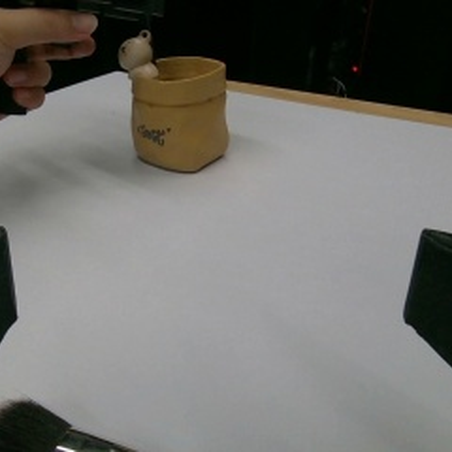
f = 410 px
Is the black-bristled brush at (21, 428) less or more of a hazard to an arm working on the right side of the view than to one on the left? less
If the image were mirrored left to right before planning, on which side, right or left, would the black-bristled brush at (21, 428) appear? right
